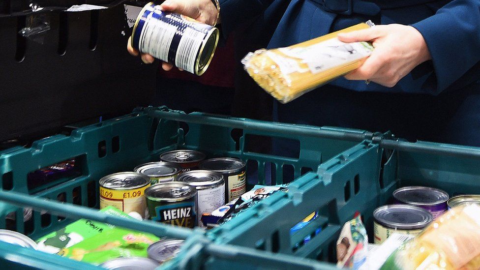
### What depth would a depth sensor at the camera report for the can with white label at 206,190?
The can with white label at 206,190 sits about 4.8 ft away.

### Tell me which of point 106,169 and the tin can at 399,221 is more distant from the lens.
Farther: point 106,169

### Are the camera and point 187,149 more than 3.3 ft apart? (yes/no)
yes

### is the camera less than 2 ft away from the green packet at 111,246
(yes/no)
no

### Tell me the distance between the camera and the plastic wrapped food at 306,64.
It's roughly 4.2 ft from the lens.

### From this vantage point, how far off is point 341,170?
I'd estimate 4.3 ft.

